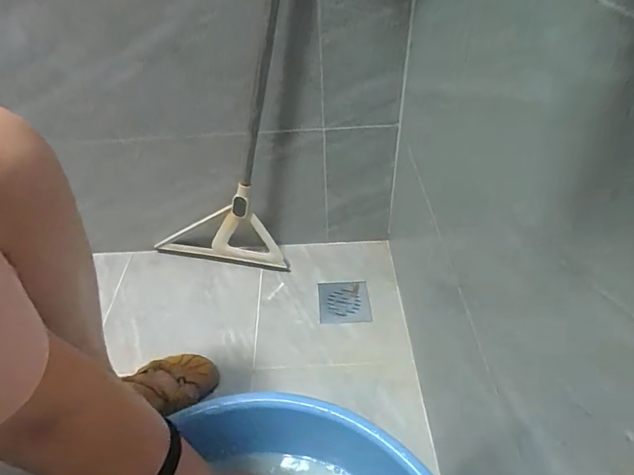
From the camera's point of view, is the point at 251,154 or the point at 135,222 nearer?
the point at 251,154

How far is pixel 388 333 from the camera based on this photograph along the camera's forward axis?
76.5cm

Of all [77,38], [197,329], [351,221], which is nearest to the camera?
[77,38]

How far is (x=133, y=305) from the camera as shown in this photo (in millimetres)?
829

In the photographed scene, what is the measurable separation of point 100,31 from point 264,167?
34.7 centimetres

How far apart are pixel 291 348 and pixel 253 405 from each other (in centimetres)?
24.2

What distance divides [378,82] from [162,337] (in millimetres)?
616

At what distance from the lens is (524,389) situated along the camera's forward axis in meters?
0.729

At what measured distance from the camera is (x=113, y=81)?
67.9 centimetres

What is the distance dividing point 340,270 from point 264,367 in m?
0.260

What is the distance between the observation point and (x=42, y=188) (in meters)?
0.336

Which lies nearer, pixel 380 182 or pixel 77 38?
pixel 77 38

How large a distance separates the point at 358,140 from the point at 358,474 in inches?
21.57

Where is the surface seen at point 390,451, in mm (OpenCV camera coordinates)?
(84, 243, 460)

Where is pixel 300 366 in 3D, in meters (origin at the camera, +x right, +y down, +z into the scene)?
(-0.030, 0.229, 0.721)

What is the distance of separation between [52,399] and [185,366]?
1.228 ft

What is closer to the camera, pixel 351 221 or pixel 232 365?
pixel 232 365

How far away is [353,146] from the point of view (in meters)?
0.776

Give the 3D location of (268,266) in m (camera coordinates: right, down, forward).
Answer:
(-0.105, 0.062, 0.880)

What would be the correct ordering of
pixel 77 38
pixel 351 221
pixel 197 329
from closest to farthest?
pixel 77 38, pixel 197 329, pixel 351 221

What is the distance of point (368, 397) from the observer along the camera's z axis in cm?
68.4

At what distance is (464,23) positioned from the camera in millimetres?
530

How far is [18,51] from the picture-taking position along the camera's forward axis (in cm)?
64.7
